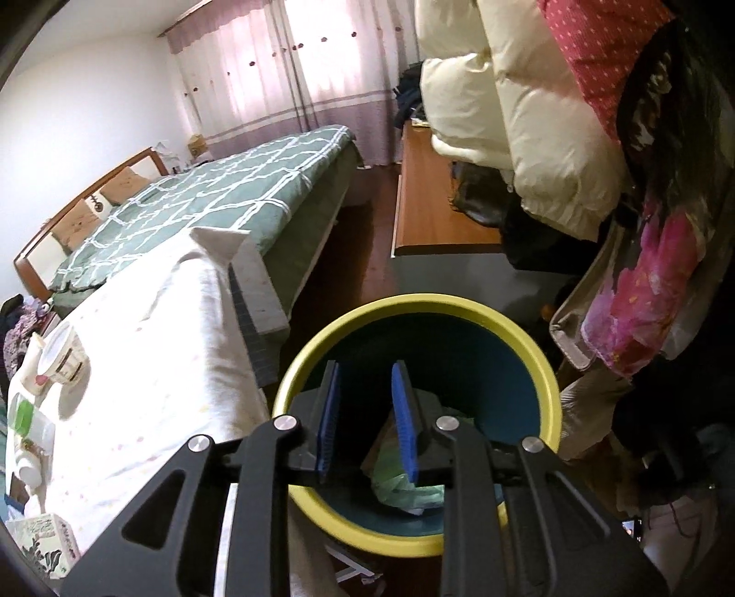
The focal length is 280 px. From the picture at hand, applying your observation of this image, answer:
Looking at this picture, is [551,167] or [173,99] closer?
[551,167]

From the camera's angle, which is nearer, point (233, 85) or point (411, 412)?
point (411, 412)

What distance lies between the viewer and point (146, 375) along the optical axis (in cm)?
20.2

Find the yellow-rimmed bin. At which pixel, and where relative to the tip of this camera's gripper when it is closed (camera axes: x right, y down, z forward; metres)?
(547,368), offset (0.149, 0.019, 0.062)

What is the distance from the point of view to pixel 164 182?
6.471 feet

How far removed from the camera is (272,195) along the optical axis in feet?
3.068

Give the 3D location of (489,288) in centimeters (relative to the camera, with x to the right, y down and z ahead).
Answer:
(28.1, -2.7, 59.1)

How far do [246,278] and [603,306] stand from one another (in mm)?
521

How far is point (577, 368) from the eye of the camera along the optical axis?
223mm

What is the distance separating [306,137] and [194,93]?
6.683 feet

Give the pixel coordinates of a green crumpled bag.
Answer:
(404, 487)

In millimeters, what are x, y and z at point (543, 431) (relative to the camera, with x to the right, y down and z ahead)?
(135, 99, 164)

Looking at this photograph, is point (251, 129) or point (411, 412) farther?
point (251, 129)

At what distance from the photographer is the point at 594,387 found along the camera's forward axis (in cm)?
24.9

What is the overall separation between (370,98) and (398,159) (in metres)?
0.685

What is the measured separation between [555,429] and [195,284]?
382 mm

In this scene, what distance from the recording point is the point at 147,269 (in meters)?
0.319

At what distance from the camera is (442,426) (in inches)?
2.90

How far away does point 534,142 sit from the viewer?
0.521 ft
